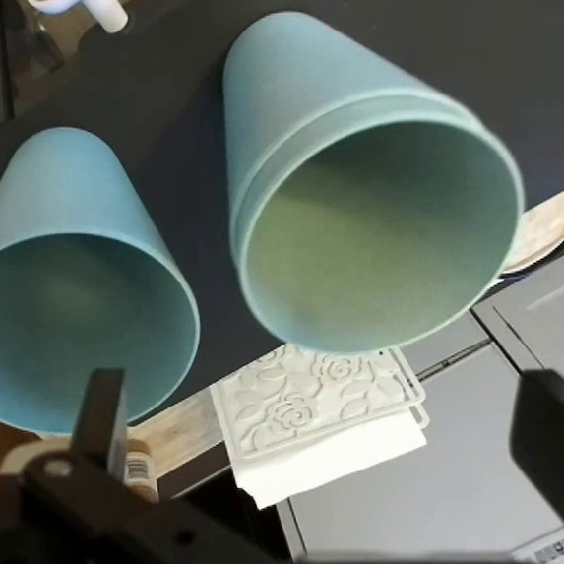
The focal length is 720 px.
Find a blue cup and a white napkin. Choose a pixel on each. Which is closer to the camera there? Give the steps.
Blue cup: pixel (70, 300), depth: about 32.5 cm
White napkin: pixel (320, 410), depth: about 59.1 cm
Depths: 32.5 < 59.1
Closer to the camera: blue cup
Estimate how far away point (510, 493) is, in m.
1.467
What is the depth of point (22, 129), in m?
0.333
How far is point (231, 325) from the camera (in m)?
0.425
